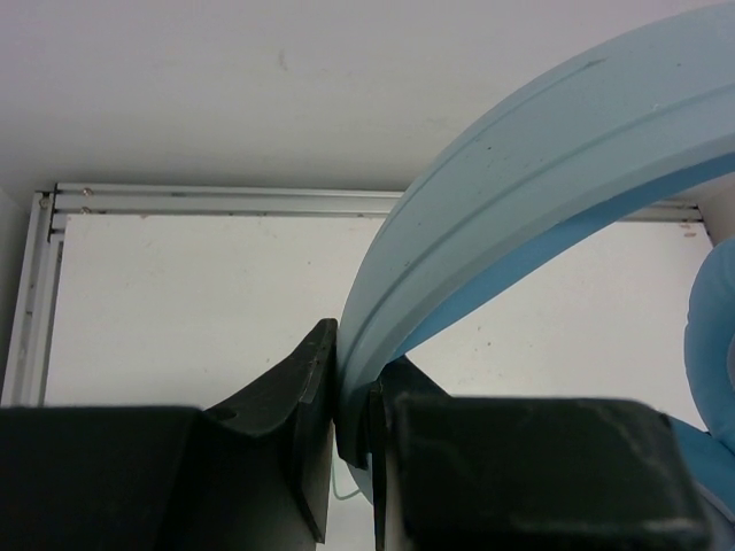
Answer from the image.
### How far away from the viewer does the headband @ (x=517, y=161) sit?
around 7.6 centimetres

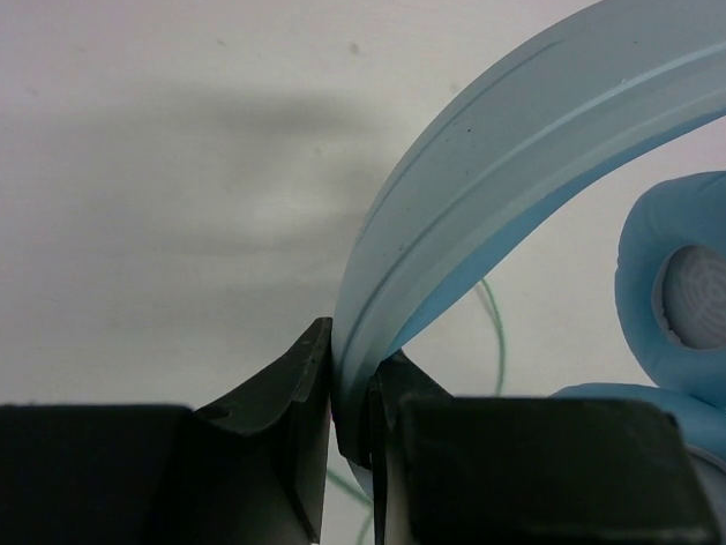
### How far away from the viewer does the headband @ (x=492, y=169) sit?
around 7.8 centimetres

